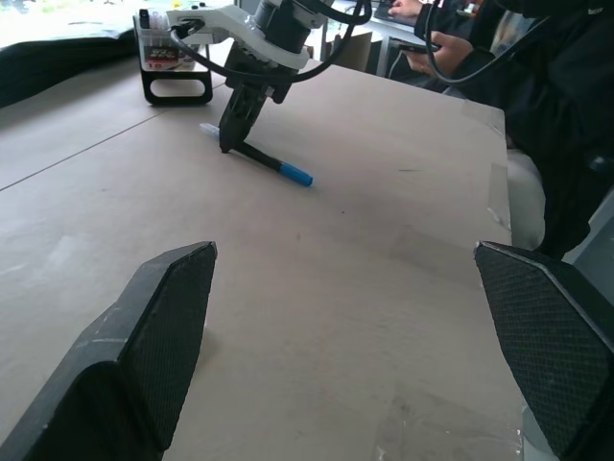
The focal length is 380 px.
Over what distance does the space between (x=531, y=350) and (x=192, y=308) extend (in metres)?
0.071

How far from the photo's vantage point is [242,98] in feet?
1.124

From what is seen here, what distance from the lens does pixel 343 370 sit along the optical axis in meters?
0.211

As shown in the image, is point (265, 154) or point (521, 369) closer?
point (521, 369)

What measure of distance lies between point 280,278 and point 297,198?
0.101 metres

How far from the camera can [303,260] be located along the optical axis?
0.275 meters

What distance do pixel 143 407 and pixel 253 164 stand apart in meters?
0.326

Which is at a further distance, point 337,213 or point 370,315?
point 337,213

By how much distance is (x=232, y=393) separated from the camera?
0.632ft

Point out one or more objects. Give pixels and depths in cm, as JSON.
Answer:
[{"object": "pen holder", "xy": [172, 72], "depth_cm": 43.3}]

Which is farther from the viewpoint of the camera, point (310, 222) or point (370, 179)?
point (370, 179)

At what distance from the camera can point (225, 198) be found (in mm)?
323

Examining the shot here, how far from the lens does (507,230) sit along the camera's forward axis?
1.138ft

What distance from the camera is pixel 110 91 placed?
46.5cm

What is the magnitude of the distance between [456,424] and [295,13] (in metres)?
0.309

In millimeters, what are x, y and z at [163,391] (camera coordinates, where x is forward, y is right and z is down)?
(67, -26, 29)

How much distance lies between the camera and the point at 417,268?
0.935 ft

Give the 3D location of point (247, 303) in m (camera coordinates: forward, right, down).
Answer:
(0.237, -0.038, 0.046)
